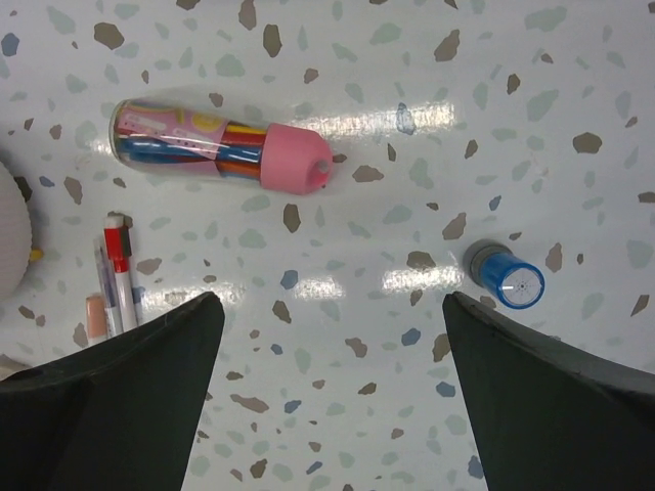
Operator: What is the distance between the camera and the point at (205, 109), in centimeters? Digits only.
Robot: 27.7
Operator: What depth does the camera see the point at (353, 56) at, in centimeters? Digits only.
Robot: 26.5
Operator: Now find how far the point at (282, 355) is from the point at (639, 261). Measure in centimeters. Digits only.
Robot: 26.7
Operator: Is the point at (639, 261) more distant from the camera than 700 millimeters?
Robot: No.
